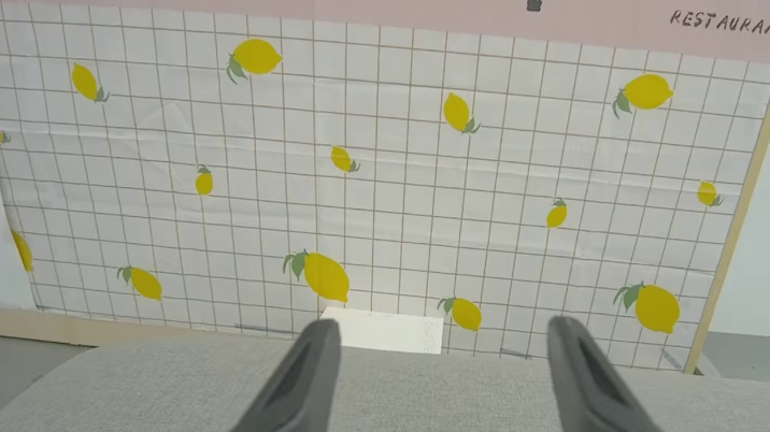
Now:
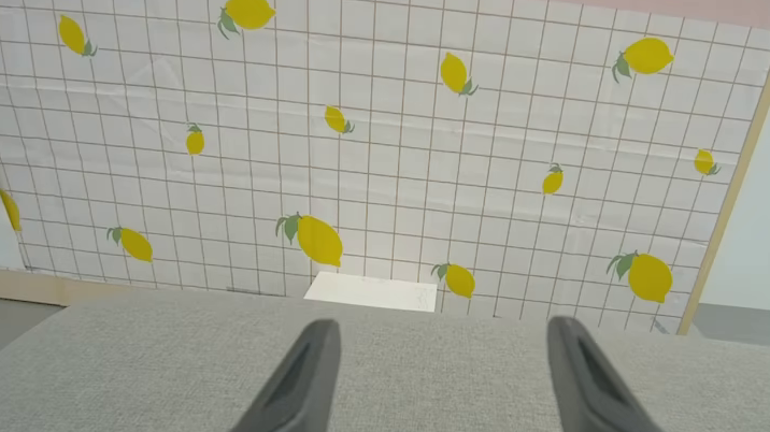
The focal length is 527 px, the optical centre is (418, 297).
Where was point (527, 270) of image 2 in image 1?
[533, 302]
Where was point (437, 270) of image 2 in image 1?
[443, 304]
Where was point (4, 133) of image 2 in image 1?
[18, 177]
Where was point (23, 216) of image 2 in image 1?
[35, 257]
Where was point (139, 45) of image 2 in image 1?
[149, 91]
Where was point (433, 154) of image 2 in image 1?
[438, 190]
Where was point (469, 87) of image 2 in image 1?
[472, 125]
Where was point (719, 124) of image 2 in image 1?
[721, 156]
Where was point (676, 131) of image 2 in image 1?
[678, 164]
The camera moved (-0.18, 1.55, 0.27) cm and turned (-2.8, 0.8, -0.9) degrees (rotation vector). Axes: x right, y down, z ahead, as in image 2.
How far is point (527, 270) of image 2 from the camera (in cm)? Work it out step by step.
In image 1: (533, 302)
Lens distortion: small
Without the rotation = (533, 302) rotated by (2.8, -0.8, 0.9) degrees = (525, 278)
Disparity in y = 278 - 270 = 8 px, too small to triangulate
Depth by eye ≈ 91.4 cm
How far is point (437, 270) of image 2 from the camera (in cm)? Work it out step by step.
In image 1: (443, 304)
Lens distortion: small
Without the rotation = (443, 304) rotated by (2.8, -0.8, 0.9) degrees = (436, 279)
Disparity in y = 279 - 270 = 9 px, too small to triangulate
Depth by eye ≈ 92.5 cm
